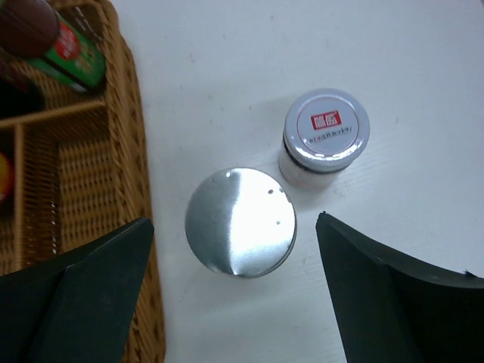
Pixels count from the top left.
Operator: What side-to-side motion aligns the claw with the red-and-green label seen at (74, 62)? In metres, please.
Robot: 0.152 metres left, approximately.
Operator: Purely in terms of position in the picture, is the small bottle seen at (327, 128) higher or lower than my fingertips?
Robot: In the picture, the small bottle seen at (327, 128) appears higher than the fingertips.
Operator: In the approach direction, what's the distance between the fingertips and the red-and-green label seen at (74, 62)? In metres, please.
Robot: Around 0.184 metres forward.
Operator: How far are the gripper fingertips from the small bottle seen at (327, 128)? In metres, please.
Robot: The fingertips are 0.112 metres from the small bottle seen at (327, 128).
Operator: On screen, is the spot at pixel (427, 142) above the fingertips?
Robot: Yes.
